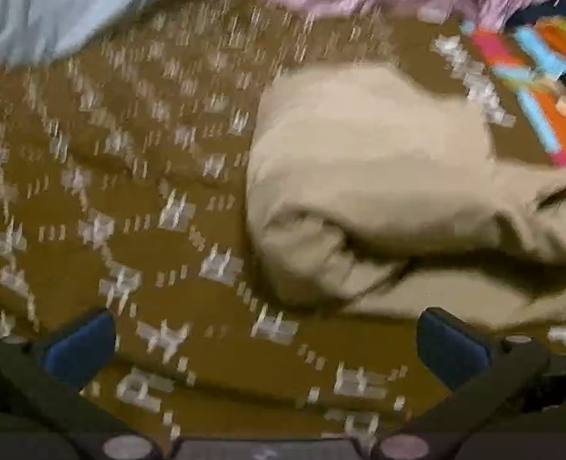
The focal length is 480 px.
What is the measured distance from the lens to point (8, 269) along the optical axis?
0.980 ft

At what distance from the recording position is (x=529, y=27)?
114.6 cm

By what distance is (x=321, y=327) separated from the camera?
0.936ft

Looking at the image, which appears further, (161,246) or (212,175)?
(212,175)

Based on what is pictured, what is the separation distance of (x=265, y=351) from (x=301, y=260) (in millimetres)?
56

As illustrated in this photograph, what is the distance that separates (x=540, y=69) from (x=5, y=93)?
3.499 feet

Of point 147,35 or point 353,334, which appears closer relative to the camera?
point 353,334

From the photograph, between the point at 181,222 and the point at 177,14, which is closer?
the point at 181,222

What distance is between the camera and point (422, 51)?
0.88 m

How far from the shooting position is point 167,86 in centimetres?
61.8

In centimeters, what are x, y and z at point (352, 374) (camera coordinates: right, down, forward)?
(3.9, 8.1, 25.5)

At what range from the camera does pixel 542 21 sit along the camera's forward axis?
1.08m

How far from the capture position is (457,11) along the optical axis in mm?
1307

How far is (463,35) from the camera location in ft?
3.39

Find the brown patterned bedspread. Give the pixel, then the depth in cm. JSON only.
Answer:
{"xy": [9, 253], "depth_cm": 31.6}

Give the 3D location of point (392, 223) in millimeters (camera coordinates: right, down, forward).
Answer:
(62, -3, 265)

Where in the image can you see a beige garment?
(400, 196)

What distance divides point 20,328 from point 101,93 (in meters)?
0.41

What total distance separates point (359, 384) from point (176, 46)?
68.4 centimetres
